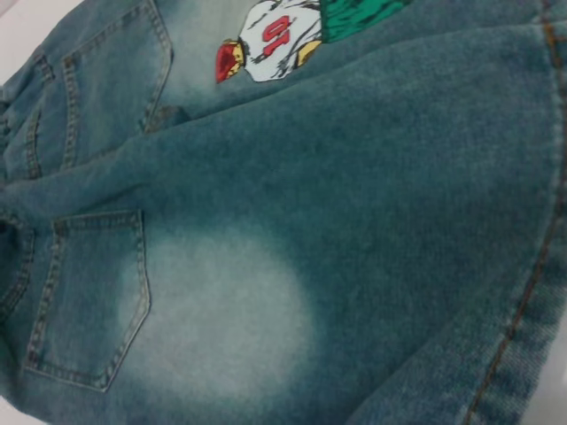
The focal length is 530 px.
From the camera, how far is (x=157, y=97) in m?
0.36

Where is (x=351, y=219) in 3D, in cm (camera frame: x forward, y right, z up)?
(24.1, 2.8, -0.2)

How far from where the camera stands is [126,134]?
375mm

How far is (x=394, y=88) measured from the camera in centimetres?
22.4

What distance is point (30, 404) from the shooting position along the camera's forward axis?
1.203 ft

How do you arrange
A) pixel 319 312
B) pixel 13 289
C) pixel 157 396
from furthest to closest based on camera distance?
pixel 13 289
pixel 157 396
pixel 319 312

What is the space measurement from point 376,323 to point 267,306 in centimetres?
6.1

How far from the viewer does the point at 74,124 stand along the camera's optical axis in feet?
1.40

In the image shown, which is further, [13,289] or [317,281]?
[13,289]

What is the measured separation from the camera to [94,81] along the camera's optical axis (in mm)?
421

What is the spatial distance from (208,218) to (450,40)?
0.16 metres

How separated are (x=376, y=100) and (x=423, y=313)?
0.297ft

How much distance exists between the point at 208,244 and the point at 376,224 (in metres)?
0.10

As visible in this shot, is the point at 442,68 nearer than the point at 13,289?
Yes

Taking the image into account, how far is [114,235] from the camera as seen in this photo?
34.9cm

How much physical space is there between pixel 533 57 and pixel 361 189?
3.32 inches

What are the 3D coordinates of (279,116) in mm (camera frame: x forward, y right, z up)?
(252, -5, 46)

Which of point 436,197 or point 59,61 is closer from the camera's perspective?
point 436,197

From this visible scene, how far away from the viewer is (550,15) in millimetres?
195

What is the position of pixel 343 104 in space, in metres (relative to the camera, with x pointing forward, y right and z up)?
(0.236, 0.024, 0.049)

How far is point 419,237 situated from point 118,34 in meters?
0.30

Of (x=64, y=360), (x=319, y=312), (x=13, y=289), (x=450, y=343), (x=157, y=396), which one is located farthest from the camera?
(x=13, y=289)

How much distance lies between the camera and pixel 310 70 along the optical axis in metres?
0.28
